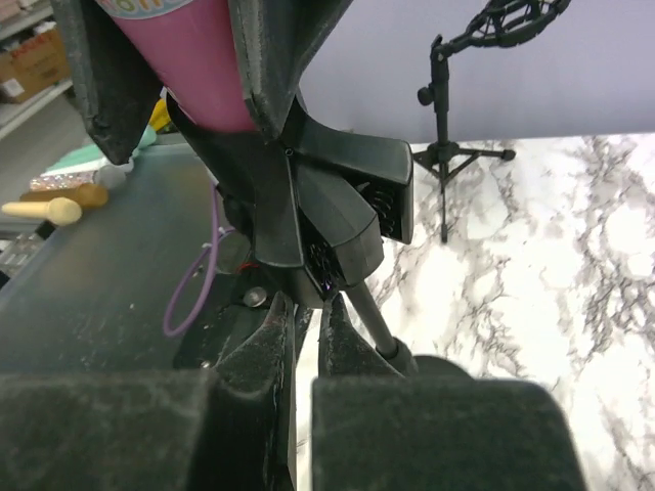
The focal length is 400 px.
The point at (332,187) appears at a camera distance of 12 centimeters.
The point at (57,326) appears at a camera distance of 56 centimeters.
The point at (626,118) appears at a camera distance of 60 centimeters.
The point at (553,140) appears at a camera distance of 60 centimeters.
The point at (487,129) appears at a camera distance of 67 centimeters.
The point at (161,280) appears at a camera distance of 57 centimeters.
